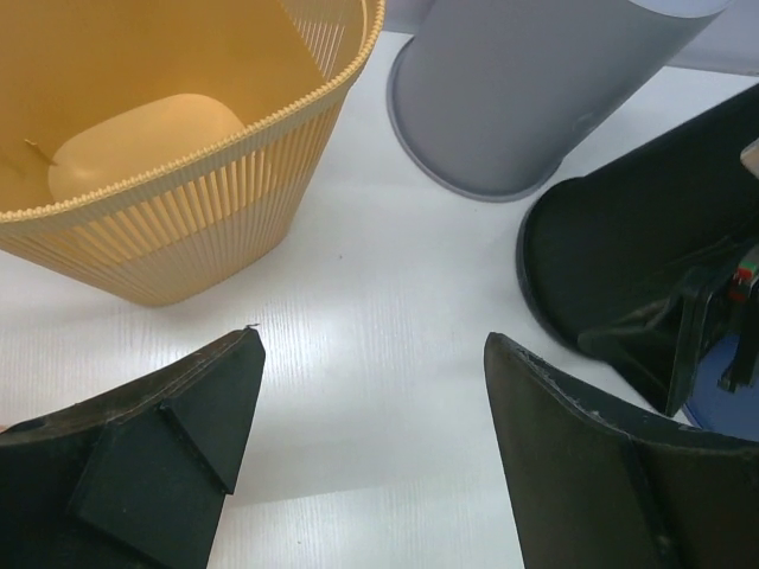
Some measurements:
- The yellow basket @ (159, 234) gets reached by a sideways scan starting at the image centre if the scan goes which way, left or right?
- Left.
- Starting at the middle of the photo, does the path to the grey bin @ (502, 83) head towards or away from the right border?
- Towards.
